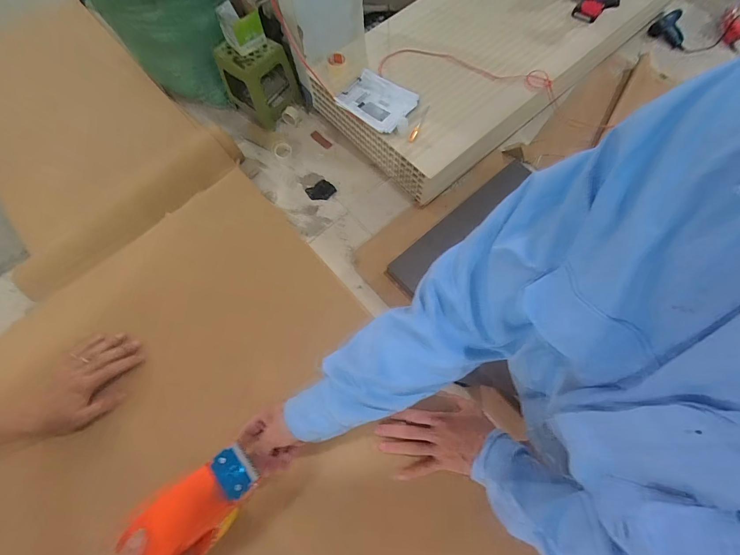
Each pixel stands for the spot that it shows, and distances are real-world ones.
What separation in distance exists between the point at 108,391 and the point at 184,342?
5.30 inches

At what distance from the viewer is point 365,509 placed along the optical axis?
519 mm

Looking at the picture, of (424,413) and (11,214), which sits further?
(11,214)

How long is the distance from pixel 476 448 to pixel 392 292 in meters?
0.99

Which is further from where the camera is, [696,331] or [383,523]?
[383,523]

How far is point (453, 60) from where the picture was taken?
1.70 meters

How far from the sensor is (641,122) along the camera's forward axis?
23.1cm

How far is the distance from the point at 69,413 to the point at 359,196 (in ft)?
4.43

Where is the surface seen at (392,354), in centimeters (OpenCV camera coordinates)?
(2.7, 9.3, 42.1)

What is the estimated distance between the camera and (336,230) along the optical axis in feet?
5.27

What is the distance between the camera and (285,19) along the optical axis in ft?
4.94

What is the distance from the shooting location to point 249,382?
27.35 inches

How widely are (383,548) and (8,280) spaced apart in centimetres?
185.1

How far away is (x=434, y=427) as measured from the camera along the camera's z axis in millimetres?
524

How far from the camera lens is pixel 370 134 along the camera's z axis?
5.138 feet

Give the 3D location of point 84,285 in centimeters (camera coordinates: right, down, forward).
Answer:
(-52.1, 1.4, 63.2)

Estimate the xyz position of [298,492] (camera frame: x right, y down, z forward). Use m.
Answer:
(-0.108, 0.324, 0.521)

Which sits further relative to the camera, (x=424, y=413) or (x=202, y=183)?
(x=202, y=183)

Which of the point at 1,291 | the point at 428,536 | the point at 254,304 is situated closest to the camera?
the point at 428,536

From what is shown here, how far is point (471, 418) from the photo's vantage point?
53.0cm

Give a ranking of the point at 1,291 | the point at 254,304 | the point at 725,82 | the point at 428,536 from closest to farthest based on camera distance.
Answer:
the point at 725,82
the point at 428,536
the point at 254,304
the point at 1,291

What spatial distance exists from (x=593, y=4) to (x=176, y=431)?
2427 mm

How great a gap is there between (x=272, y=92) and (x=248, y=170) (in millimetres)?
460
